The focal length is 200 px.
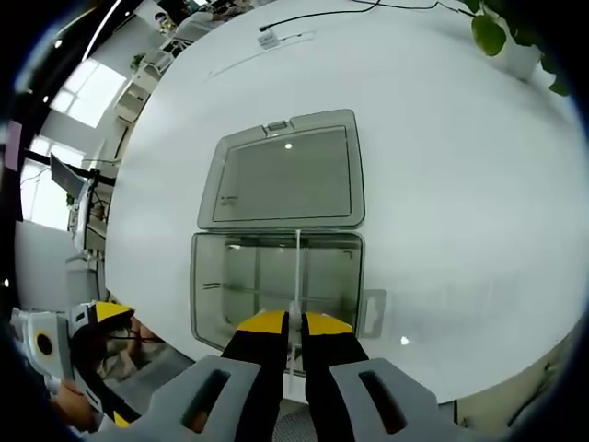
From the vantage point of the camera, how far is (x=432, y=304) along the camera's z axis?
0.135 m

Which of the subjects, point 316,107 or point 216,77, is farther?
point 216,77

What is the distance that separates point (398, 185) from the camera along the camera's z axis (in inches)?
6.46

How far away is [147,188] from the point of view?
338 millimetres

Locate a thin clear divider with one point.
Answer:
[299, 267]

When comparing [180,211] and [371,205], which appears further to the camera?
[180,211]

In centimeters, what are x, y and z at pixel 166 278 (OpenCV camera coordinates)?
(-21.5, 8.9, 26.3)

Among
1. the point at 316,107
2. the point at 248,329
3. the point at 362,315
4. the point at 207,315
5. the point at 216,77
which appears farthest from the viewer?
the point at 216,77

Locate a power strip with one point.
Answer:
(276, 39)

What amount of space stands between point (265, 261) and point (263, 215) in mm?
53

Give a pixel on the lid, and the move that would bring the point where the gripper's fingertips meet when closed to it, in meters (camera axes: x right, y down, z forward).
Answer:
[285,174], offset (-0.013, -0.110, 0.055)

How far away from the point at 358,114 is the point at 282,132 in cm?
9.0

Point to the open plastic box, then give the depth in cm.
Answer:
(235, 276), 21.0 cm

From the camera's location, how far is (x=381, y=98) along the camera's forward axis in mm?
182

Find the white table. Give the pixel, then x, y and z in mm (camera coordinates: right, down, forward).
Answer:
(459, 183), at (163, -41, 139)

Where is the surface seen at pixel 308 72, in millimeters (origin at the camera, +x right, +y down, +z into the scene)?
(20, -231, 228)

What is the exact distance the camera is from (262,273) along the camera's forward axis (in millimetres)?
198

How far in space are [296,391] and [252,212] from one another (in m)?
0.207

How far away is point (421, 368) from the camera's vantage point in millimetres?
122

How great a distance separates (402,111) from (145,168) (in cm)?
53.3

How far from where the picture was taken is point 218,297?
20.7cm

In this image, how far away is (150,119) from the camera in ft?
1.470
